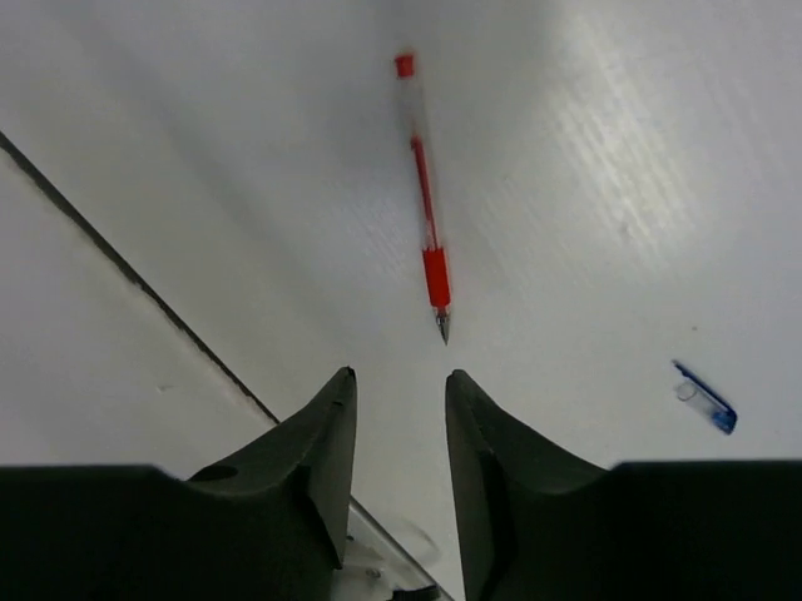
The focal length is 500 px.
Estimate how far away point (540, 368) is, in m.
0.261
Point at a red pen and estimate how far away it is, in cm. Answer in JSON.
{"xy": [435, 268], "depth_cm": 23.9}
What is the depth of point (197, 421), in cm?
32.2
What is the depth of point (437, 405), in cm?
28.5
